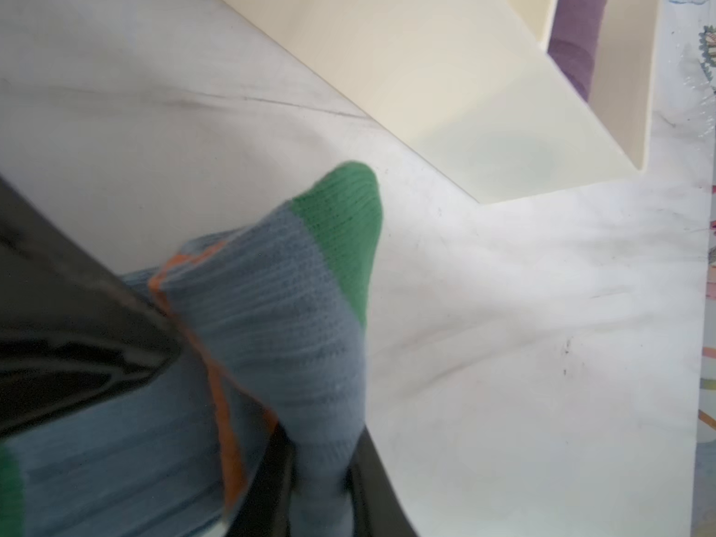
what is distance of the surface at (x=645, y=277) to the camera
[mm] Looks like 329 mm.
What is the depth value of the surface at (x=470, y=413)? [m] Approximately 0.187 m.
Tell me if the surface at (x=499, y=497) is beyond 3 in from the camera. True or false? True
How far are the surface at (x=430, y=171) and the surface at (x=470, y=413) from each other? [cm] About 12.7 cm, straight-line.
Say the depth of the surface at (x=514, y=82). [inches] Roughly 4.5 in.
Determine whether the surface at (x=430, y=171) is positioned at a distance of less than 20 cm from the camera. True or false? True
